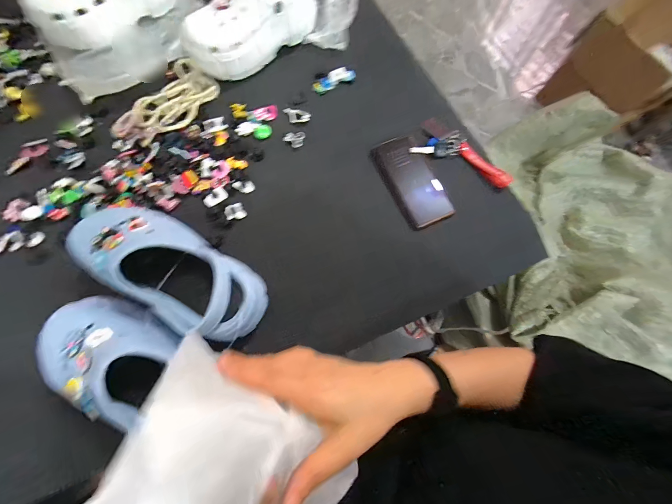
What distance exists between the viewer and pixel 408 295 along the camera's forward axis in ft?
1.685

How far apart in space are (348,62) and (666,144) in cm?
198.8

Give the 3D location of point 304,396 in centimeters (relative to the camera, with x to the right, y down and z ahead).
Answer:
(-2.5, 11.5, 22.8)

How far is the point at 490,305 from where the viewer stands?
0.666 m

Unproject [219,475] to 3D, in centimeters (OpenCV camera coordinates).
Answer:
(-6.7, 12.9, 16.4)

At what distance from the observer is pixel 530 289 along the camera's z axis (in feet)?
1.982

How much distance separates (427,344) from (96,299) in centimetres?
97.9

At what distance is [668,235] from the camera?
67.7 cm

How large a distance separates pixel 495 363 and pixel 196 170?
49.2cm

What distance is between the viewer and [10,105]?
0.514m

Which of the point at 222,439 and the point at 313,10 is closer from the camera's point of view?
the point at 222,439

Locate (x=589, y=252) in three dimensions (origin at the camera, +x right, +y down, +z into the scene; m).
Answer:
(0.651, 0.000, 0.734)

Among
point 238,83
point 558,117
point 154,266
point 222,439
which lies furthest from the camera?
point 558,117

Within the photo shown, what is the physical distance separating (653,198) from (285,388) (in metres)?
0.956

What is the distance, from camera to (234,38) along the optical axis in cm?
49.1

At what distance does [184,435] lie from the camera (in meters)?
0.153

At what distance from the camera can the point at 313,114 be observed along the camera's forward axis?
1.679ft

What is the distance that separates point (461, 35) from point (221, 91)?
5.213ft

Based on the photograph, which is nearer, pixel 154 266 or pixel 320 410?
pixel 320 410

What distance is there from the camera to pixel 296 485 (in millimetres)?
197

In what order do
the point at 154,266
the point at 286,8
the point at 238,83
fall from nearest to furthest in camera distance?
1. the point at 154,266
2. the point at 286,8
3. the point at 238,83

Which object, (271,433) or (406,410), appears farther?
(406,410)

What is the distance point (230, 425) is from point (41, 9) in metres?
0.731
